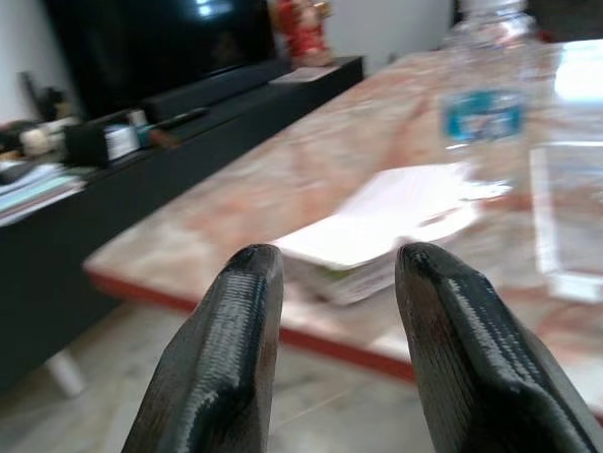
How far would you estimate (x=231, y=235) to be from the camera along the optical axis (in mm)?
307

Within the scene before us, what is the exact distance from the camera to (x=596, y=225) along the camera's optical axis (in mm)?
242

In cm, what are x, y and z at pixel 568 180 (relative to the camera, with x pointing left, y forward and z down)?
(-19.2, 29.0, -3.3)

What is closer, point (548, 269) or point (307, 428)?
point (548, 269)

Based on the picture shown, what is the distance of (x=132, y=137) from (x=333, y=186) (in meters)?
0.84

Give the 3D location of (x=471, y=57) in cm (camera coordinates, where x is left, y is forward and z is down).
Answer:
(-10.3, 24.6, -10.2)

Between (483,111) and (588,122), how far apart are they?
22.0 cm

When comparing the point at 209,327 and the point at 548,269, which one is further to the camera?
the point at 548,269

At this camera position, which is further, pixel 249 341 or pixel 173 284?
pixel 173 284

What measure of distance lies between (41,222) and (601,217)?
3.071 feet

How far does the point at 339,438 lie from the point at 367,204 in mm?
772

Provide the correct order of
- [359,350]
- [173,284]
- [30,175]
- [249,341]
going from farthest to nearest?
[30,175] → [173,284] → [359,350] → [249,341]

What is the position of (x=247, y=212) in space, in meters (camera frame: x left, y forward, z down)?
(0.044, 0.336, -0.011)

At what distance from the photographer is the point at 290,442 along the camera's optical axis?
890mm

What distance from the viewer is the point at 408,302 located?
91 mm

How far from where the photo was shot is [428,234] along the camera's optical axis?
22.3cm

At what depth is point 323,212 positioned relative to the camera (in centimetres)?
31.3

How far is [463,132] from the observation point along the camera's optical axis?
26.4 cm

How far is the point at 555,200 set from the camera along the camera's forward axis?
26.9 cm

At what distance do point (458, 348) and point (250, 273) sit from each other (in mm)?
37

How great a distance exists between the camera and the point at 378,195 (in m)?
0.27

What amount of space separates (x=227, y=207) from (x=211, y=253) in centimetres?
7.2

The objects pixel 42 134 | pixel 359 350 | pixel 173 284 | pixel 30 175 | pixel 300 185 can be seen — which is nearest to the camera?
pixel 359 350
